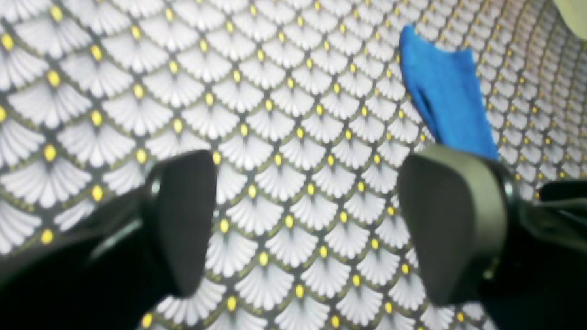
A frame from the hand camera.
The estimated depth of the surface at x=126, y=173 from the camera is 18 centimeters.
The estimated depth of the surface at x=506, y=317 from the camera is 7 centimeters.
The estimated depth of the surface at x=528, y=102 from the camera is 37 centimeters.
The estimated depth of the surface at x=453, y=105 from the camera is 32 centimeters.
